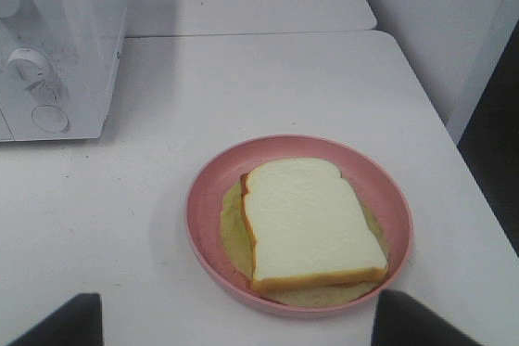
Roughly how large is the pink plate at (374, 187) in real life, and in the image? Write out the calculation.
Physical size ≈ 19.8 cm
Opposite edges: (187, 226), (411, 226)
Size in pixels = 411 - 187 = 224 px
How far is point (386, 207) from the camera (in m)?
0.443
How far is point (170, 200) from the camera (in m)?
0.469
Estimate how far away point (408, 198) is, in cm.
47.0
